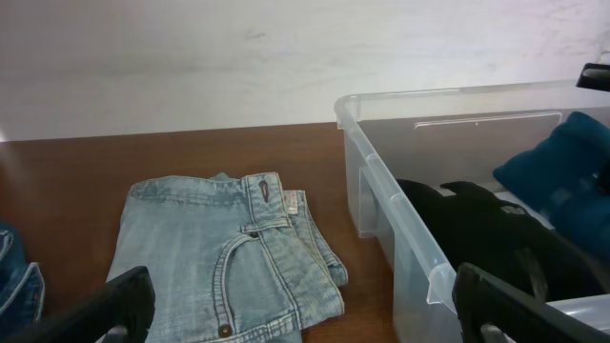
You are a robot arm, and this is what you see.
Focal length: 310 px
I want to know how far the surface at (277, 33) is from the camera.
The camera is 21.0 inches from the surface at (277, 33).
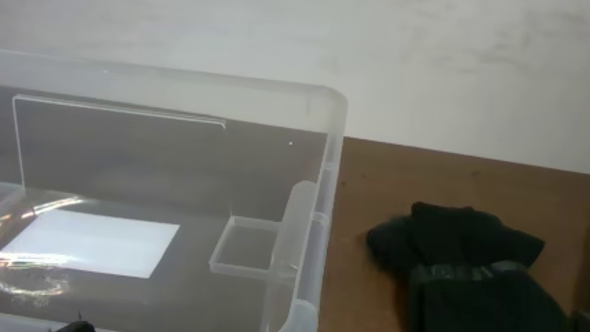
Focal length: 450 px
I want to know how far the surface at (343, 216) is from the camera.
The camera is 17.4 inches from the surface at (343, 216).
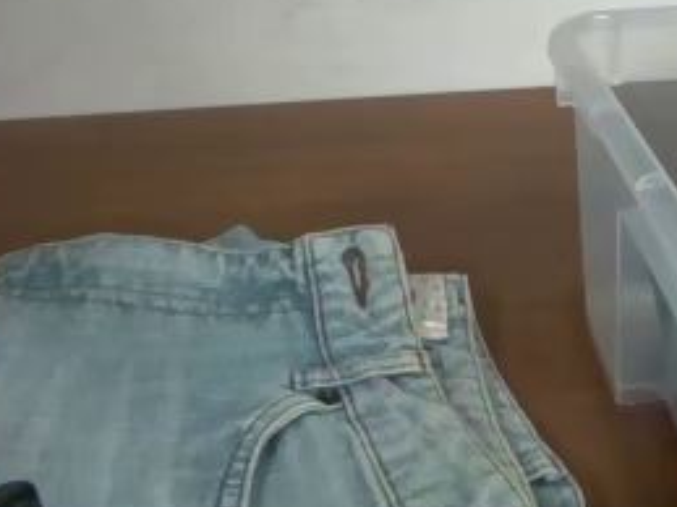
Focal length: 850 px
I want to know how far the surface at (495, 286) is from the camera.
The camera is 16.4 inches from the surface at (495, 286).
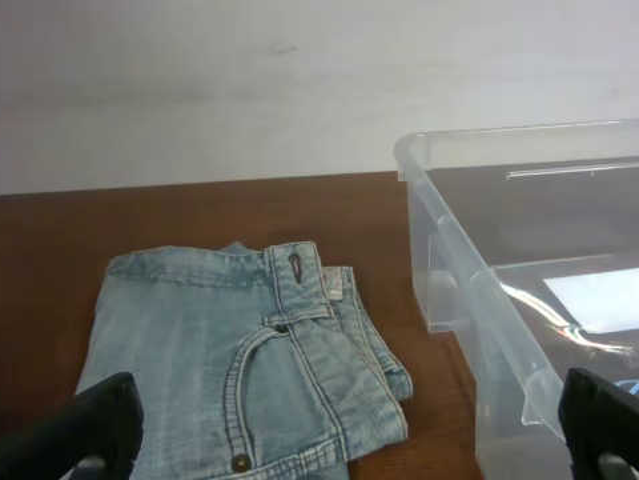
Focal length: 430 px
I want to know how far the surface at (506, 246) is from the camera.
The camera is 15.4 inches from the surface at (506, 246).
